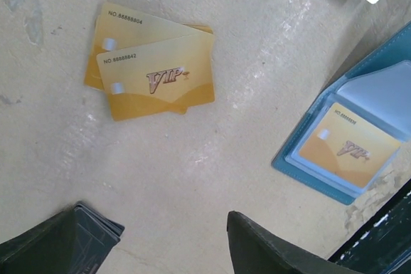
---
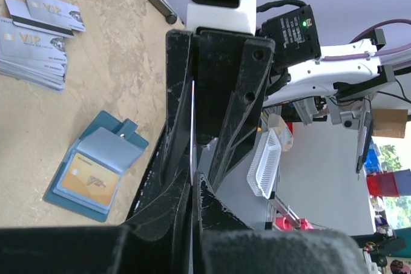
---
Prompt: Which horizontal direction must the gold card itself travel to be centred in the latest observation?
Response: right

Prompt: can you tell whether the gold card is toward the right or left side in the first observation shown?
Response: right

